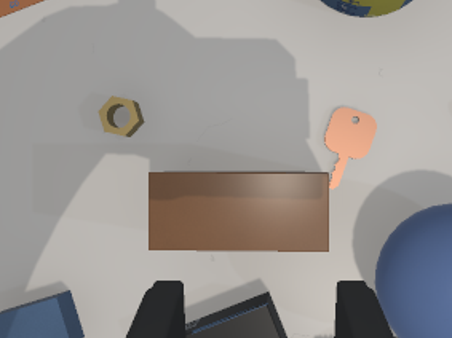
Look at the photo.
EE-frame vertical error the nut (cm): 2.4 up
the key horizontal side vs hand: right
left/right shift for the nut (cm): 7.8 to the left
